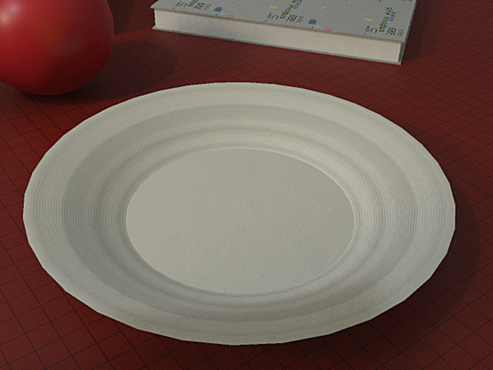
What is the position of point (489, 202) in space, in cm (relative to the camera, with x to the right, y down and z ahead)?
(10.9, 0.8, 27.6)

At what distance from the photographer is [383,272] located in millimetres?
218

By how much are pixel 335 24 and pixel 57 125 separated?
0.190m

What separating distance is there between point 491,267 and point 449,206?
0.099 ft

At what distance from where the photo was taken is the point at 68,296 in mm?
226

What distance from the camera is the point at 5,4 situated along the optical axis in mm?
303

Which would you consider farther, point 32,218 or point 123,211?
point 123,211

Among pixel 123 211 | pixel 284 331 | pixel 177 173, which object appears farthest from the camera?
pixel 177 173

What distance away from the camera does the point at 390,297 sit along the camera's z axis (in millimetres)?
199

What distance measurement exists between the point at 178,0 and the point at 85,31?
0.130 metres

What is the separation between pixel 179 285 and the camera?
8.83 inches

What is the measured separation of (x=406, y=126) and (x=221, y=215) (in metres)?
0.126

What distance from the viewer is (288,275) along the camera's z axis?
23.1 centimetres

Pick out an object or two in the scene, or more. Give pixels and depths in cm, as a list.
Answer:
- plate (239, 213): 26.0 cm

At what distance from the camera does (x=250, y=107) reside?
31.2cm

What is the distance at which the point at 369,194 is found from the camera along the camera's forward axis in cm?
26.6

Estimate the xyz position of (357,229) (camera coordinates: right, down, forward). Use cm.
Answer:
(4.5, 1.8, 25.2)

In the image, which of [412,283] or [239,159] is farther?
[239,159]
